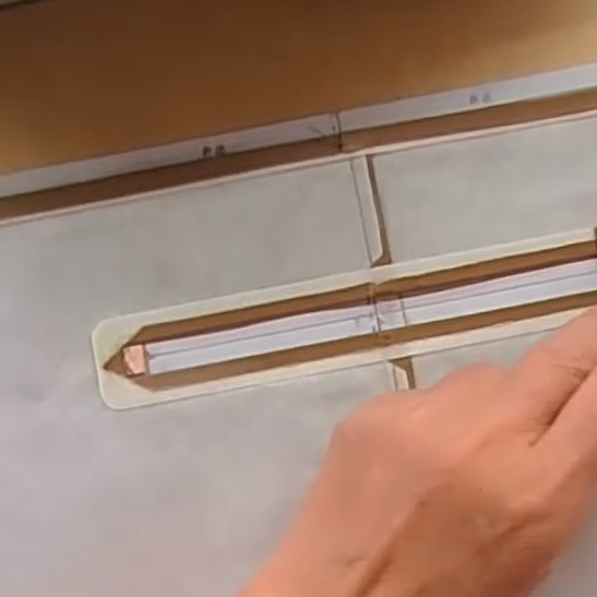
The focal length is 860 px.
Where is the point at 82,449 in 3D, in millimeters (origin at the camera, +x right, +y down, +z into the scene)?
(-76, 53, 298)

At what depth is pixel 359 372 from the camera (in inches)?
11.91

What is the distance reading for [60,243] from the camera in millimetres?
308

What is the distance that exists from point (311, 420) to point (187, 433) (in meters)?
0.044

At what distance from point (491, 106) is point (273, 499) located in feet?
0.529

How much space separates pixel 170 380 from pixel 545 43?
18.3 centimetres

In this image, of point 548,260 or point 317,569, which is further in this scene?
point 548,260

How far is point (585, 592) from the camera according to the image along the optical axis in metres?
0.288

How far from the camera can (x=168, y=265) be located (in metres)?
0.306

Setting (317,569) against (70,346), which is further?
(70,346)

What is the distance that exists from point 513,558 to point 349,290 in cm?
11.1

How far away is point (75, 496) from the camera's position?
0.971ft

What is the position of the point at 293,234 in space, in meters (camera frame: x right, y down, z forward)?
(-0.002, -0.023, 0.309)

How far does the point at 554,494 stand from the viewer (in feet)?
0.761

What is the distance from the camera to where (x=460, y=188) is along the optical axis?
31.1cm

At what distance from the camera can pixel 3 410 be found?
0.301 m

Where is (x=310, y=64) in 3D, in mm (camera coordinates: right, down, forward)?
(4, -86, 321)

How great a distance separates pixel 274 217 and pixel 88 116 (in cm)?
7.8

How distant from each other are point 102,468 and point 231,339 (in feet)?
0.210

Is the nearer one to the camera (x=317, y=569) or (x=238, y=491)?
(x=317, y=569)

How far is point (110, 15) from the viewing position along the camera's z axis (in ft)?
1.042
